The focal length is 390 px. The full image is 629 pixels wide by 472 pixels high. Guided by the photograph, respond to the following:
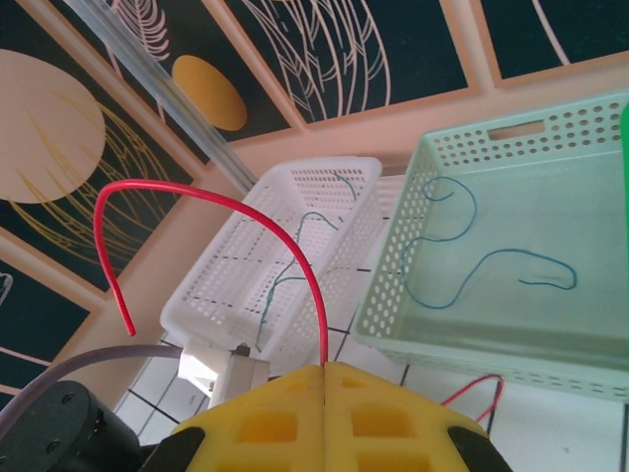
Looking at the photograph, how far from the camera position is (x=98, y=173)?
0.748 m

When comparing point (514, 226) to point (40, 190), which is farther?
point (40, 190)

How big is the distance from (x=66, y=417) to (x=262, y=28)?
58.4 cm

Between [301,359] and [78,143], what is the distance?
572mm

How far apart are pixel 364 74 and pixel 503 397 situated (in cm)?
47.2

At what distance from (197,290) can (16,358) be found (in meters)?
0.331

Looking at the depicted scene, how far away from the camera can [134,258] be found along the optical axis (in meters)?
0.798

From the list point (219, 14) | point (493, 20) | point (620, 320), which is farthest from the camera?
point (219, 14)

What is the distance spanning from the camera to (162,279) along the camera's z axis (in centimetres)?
84.1

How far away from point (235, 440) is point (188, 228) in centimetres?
86.7

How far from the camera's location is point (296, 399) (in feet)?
0.239

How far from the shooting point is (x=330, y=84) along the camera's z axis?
64.1cm

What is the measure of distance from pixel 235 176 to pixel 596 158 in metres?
0.727

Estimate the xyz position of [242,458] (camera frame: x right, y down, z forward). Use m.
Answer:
(-0.011, 0.033, 0.058)

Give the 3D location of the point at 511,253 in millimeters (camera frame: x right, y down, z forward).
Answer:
(235, 21, 465)

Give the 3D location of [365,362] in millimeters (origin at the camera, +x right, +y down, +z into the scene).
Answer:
(62, 156, 482)

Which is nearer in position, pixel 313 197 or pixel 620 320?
pixel 620 320

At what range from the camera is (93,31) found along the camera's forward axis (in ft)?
2.398

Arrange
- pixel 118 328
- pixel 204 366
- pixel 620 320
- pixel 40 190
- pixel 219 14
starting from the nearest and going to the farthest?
pixel 204 366 < pixel 620 320 < pixel 219 14 < pixel 40 190 < pixel 118 328

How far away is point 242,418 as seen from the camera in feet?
0.225

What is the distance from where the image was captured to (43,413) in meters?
0.213

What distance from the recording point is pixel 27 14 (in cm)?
66.0

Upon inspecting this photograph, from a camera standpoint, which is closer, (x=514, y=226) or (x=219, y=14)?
(x=514, y=226)
